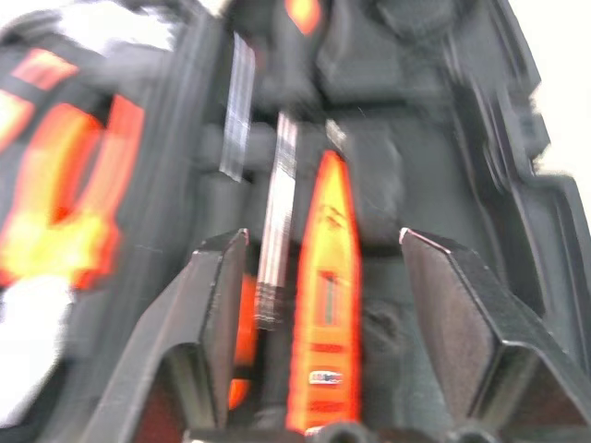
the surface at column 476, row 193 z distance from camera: 14 cm.
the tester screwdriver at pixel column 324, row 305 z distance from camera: 11 cm.
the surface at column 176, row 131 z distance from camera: 15 cm.
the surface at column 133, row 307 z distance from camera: 12 cm.
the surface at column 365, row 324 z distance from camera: 12 cm.
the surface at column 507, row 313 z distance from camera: 6 cm.
